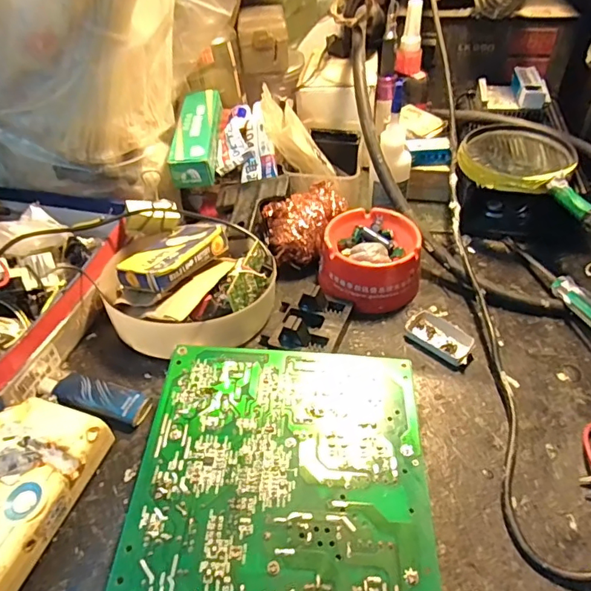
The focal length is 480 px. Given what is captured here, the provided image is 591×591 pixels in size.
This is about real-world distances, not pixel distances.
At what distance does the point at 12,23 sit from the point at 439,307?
15.25 inches

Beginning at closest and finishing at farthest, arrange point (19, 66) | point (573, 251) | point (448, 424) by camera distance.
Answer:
point (448, 424) < point (19, 66) < point (573, 251)

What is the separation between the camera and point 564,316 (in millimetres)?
385

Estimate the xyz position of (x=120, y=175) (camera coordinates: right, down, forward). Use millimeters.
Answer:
(-151, -104, 417)

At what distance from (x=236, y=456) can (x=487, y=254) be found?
1.007 feet

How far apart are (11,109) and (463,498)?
44.3 cm

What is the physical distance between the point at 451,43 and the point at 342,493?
0.497m

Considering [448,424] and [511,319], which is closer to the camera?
[448,424]

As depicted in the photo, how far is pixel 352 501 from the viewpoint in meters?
0.255

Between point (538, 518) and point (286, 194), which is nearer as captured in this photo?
point (538, 518)

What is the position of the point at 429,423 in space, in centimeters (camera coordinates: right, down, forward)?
(9.0, 8.6, 32.2)

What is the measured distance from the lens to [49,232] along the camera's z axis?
0.378 metres

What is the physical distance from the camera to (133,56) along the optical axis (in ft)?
1.243

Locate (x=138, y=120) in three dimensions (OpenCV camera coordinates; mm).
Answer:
(-134, -149, 411)

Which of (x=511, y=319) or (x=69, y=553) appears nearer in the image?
(x=69, y=553)

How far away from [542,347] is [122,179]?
0.372 m

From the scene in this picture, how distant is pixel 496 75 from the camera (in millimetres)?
551

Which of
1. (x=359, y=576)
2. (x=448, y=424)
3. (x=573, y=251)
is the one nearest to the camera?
(x=359, y=576)

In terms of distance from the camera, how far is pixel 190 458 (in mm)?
268

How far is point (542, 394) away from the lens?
13.30 inches

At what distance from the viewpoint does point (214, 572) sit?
23.0cm

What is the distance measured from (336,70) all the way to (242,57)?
0.103 m

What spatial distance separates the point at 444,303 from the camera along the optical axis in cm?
40.4
